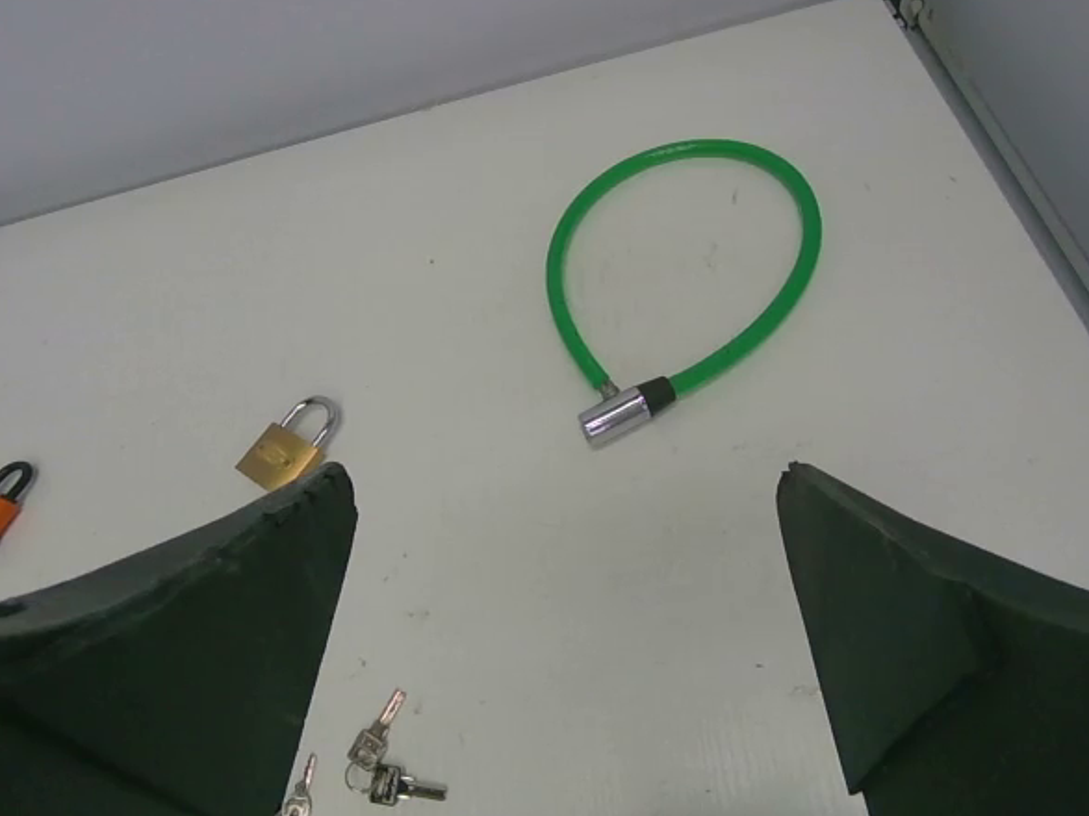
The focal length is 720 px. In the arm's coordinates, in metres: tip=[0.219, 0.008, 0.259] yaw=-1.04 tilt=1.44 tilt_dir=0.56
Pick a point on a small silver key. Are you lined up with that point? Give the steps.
Small silver key: pixel (301, 803)
Spot straight below the gripper: (683, 689)
Offset right in the image ≈ -0.199 m
Offset up in the image ≈ -0.050 m
Image right, in the arm's axes = (cos(yaw), sin(yaw)) = (cos(-1.04), sin(-1.04)) = (0.506, -0.862)
Image up, in the arm's axes = (-sin(yaw), cos(yaw)) = (0.862, 0.506)
Move = offset right · image right + offset up · image up = -0.199 · (0.506, -0.862) + (-0.050) · (0.862, 0.506) = (-0.144, 0.146) m
Goal = tip + move = (0.219, 0.008) + (-0.144, 0.146) = (0.075, 0.154) m
Length of the move = √((-0.144)² + 0.146²) = 0.205 m
Lined up (within 0.02 m)? 0.205 ≥ 0.02, so no
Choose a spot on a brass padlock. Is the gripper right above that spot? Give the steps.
Brass padlock: pixel (281, 457)
Spot straight below the gripper: (683, 689)
Offset right in the image ≈ -0.248 m
Offset up in the image ≈ 0.145 m
Image right, in the arm's axes = (cos(yaw), sin(yaw)) = (cos(-1.04), sin(-1.04)) = (0.506, -0.862)
Image up, in the arm's axes = (-sin(yaw), cos(yaw)) = (0.862, 0.506)
Move = offset right · image right + offset up · image up = -0.248 · (0.506, -0.862) + 0.145 · (0.862, 0.506) = (0.000, 0.287) m
Goal = tip + move = (0.219, 0.008) + (0.000, 0.287) = (0.219, 0.295) m
Length of the move = √(0.000² + 0.287²) = 0.287 m
Lined up (within 0.02 m)? 0.287 ≥ 0.02, so no
